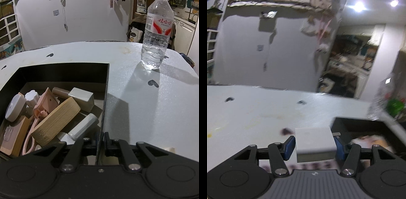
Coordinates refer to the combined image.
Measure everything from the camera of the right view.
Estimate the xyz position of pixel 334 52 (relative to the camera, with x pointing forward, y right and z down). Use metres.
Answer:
(3.111, 0.800, -1.409)

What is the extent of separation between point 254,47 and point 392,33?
195.5cm

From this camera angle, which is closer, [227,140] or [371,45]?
[227,140]

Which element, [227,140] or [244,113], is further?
[244,113]

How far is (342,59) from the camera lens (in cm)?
258.3

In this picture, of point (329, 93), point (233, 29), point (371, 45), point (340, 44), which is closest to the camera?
point (233, 29)

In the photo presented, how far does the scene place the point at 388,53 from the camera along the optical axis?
1361mm

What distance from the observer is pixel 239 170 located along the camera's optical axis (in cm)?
5.1

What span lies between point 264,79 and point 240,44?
0.43 metres

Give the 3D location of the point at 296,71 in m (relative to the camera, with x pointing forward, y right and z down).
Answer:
(1.093, -0.102, -0.272)

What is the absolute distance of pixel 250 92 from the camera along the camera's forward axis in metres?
0.38

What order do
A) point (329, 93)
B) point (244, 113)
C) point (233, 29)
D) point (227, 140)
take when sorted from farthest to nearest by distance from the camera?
point (329, 93) > point (233, 29) > point (244, 113) > point (227, 140)

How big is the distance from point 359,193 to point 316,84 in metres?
1.20

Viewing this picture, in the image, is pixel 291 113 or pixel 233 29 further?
pixel 233 29

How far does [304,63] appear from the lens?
107.4 cm

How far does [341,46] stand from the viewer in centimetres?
307.2

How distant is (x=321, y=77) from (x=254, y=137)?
1064 mm

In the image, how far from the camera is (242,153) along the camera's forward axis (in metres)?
0.08

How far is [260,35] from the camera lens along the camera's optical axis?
0.83 metres

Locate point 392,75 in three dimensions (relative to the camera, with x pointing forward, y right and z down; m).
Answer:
(0.380, 0.360, -0.114)

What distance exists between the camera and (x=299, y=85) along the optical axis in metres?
1.16

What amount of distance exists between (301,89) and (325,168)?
1036 mm

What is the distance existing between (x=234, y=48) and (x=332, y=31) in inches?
36.70
